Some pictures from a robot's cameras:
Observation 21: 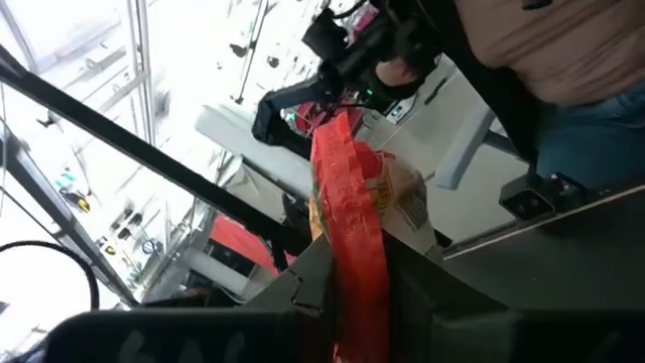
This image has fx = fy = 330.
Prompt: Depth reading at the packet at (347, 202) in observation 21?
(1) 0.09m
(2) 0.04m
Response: (1) 0.09m

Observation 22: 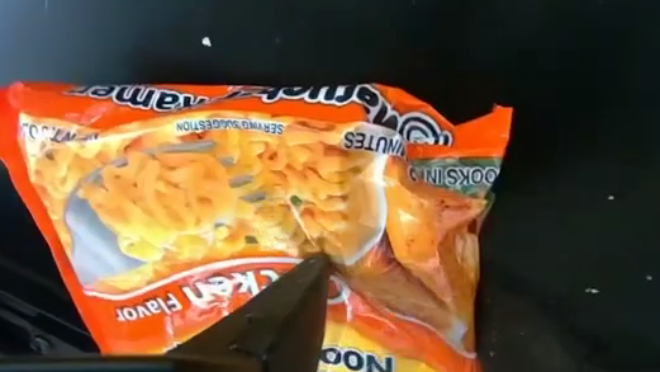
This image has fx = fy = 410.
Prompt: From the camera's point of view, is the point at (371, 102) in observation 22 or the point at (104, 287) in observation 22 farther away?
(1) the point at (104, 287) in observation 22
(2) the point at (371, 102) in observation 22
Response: (1) the point at (104, 287) in observation 22

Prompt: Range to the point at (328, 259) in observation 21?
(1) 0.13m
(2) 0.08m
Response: (2) 0.08m

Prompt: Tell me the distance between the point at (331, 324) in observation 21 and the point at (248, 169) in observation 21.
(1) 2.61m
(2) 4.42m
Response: (2) 4.42m

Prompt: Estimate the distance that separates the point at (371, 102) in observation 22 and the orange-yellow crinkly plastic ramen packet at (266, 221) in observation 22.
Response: 0.04m

